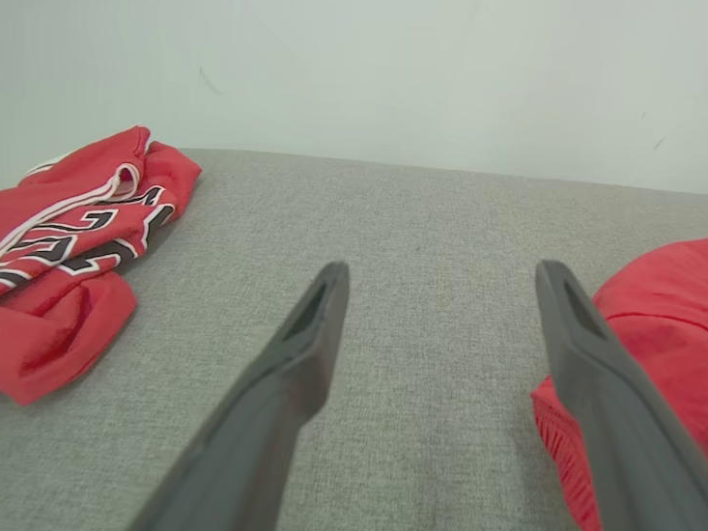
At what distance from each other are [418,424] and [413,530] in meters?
0.040

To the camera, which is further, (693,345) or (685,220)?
(685,220)

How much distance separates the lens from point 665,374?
0.140 meters

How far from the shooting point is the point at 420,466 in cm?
17.3

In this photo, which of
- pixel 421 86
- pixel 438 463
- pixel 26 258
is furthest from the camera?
pixel 421 86

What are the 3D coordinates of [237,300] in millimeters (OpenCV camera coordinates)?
(-59, 18, 252)

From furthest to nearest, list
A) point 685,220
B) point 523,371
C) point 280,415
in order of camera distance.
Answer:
point 685,220 → point 523,371 → point 280,415

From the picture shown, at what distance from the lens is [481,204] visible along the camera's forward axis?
0.341 meters

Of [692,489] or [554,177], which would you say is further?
[554,177]

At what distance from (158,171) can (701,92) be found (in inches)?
22.67

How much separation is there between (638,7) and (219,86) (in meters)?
0.485

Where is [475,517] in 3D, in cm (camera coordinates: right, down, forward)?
(4.3, 8.9, 15.8)

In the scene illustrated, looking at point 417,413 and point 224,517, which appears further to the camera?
point 417,413

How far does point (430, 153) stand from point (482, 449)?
0.453 m

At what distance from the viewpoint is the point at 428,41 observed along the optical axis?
50.9 cm

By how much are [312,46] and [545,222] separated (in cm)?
35.8

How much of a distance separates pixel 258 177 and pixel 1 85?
0.452m

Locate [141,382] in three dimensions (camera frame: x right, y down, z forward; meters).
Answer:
(-0.088, 0.050, 0.212)

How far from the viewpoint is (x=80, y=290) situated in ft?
0.789

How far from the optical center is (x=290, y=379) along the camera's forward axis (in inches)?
2.98

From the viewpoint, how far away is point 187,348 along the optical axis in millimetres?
227

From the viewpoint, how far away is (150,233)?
29.1cm

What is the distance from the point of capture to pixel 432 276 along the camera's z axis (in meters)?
0.261
